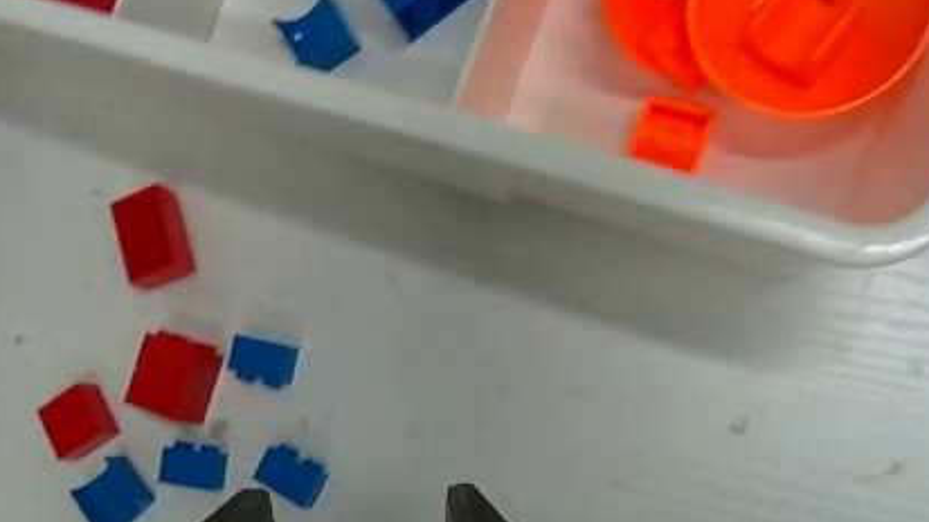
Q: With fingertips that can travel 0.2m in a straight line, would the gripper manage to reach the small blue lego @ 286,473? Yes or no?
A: yes
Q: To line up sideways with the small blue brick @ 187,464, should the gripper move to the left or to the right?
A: left
